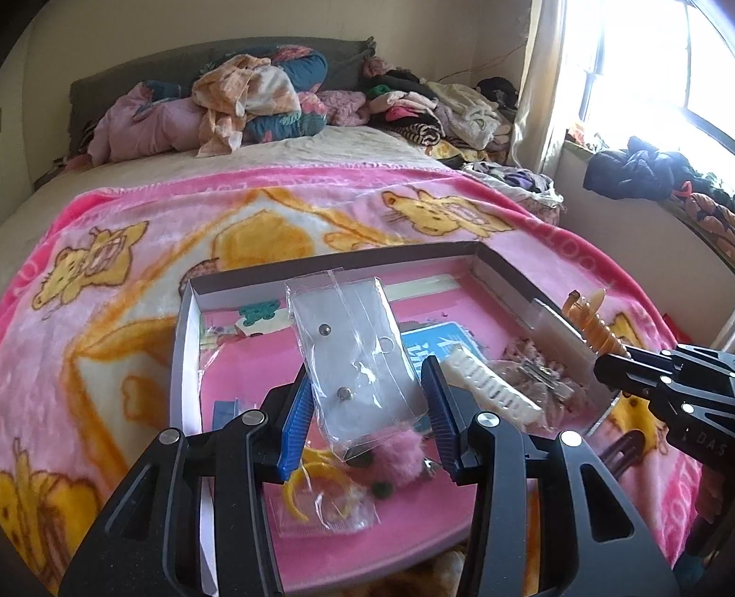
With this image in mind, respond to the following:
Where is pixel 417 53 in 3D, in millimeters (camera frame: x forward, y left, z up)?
(1636, -386, 1920)

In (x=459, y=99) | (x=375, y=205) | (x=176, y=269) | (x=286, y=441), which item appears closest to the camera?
(x=286, y=441)

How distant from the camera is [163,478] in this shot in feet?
0.154

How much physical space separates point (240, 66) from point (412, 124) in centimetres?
92.0

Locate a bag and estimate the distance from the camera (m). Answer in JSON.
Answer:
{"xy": [322, 494], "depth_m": 0.121}

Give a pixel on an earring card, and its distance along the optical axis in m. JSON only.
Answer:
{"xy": [354, 352], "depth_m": 0.111}

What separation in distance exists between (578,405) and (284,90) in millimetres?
1152

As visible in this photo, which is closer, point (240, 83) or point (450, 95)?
point (240, 83)

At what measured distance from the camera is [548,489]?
0.055m

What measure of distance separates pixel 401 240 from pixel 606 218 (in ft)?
4.937

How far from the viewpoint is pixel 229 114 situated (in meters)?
0.778

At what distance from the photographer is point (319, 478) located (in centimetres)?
12.7

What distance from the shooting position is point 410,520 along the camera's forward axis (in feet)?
0.403

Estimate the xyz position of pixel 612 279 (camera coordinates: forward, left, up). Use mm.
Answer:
(348, -402, 30)

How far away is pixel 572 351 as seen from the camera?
19.3 centimetres

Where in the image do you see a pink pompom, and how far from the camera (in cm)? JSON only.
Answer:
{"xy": [403, 457], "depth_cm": 12.6}

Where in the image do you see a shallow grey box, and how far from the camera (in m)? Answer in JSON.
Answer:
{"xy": [183, 352], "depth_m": 0.162}

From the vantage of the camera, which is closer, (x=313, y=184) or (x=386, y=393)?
(x=386, y=393)

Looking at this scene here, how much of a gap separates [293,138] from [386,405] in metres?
1.120

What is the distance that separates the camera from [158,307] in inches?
8.83

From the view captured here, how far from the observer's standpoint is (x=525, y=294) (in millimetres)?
260
